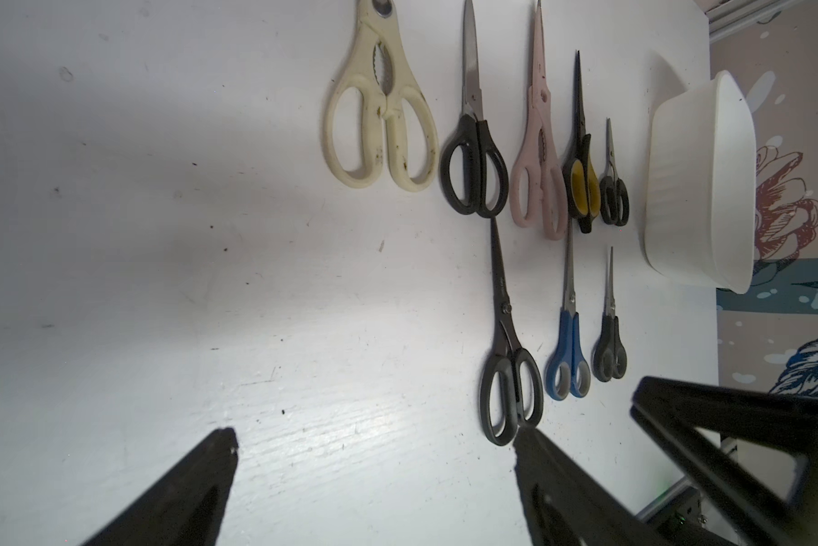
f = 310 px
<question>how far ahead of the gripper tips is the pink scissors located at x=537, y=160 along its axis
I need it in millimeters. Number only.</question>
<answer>227</answer>
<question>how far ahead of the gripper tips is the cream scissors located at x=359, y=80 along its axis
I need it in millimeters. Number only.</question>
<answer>156</answer>
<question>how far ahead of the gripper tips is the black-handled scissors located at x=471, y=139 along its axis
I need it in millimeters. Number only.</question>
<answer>189</answer>
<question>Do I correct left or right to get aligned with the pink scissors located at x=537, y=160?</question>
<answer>right</answer>
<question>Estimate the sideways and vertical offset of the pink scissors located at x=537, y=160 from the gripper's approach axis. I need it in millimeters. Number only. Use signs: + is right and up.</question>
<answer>(+147, +44)</answer>
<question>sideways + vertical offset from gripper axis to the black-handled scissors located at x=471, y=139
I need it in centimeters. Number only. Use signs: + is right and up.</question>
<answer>(+7.2, +6.4)</answer>
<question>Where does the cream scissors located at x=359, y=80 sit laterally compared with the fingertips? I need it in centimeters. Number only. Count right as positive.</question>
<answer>-1.1</answer>
